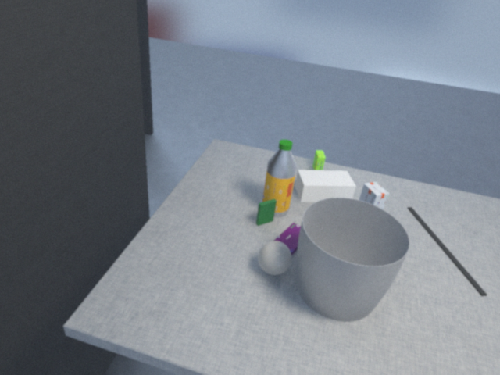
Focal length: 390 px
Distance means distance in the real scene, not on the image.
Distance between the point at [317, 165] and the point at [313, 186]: 15.3 centimeters
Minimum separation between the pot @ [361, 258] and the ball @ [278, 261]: 1.2 centimeters
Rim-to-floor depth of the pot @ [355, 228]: 14.9 centimeters
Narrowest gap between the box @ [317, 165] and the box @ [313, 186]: 6.8 centimeters
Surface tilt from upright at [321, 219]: 3°
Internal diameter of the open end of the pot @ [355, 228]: 18.1 centimeters
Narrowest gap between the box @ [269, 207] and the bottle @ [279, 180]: 1.0 centimeters
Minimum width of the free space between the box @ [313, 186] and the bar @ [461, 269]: 14.5 centimeters
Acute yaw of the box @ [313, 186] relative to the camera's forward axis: 80°
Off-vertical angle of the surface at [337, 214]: 2°
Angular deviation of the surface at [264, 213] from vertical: 0°
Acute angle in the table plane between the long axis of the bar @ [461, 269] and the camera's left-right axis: 79°
